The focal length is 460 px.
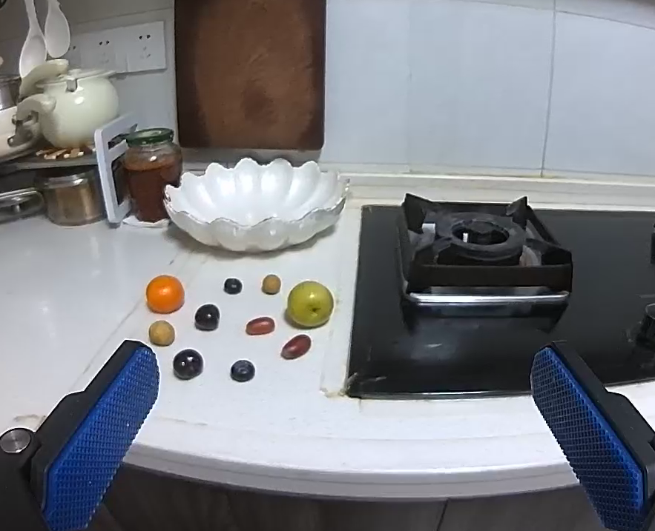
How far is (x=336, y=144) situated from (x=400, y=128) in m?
0.12

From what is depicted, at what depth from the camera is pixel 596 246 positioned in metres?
0.62

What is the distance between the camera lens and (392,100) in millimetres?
746

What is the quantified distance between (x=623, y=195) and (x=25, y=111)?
1.12 m

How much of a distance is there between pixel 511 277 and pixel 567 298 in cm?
8.2

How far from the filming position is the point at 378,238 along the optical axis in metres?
0.67

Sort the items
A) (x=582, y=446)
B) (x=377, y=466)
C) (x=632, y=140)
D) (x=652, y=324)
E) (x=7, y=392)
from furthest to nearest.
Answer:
(x=632, y=140) → (x=652, y=324) → (x=7, y=392) → (x=377, y=466) → (x=582, y=446)

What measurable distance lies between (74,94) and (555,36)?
2.749ft

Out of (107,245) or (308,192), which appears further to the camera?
(308,192)

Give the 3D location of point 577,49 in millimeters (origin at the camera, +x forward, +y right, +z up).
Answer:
(659, 447, 372)

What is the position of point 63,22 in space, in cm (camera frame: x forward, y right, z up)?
(62.8, -47.8, 41.2)

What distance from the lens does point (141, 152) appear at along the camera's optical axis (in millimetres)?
678

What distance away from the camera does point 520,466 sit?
31.2 centimetres

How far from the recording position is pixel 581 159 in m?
0.76

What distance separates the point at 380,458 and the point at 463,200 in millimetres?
576

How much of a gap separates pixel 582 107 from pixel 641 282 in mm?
370

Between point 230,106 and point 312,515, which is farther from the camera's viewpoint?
point 230,106

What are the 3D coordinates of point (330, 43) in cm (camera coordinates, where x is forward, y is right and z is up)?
(70.8, 0.3, 37.3)

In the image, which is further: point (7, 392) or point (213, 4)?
point (213, 4)

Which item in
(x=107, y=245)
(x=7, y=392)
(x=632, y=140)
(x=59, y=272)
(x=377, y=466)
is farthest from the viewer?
(x=632, y=140)

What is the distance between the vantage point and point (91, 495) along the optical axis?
75 mm

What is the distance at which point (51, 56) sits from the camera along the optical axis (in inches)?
25.96

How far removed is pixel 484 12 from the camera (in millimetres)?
651
